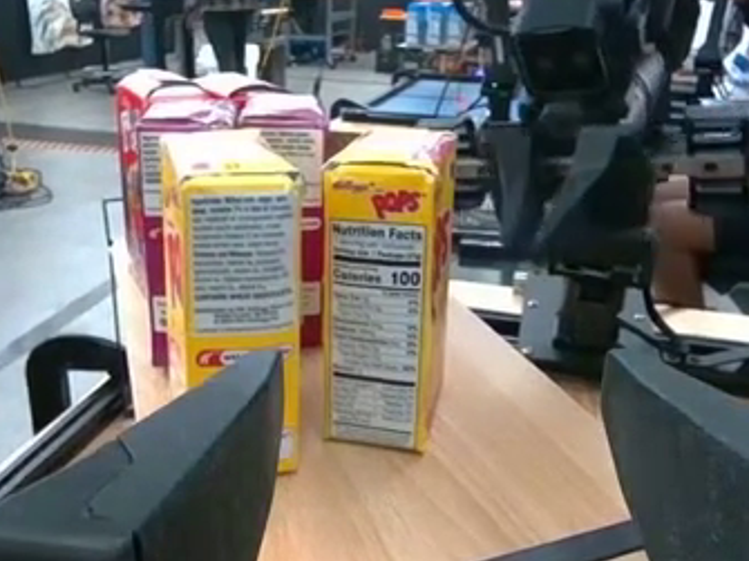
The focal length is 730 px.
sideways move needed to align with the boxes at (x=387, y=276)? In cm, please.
1.1 to the left
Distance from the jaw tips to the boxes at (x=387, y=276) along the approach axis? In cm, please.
15.9
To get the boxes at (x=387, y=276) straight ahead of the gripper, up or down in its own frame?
down
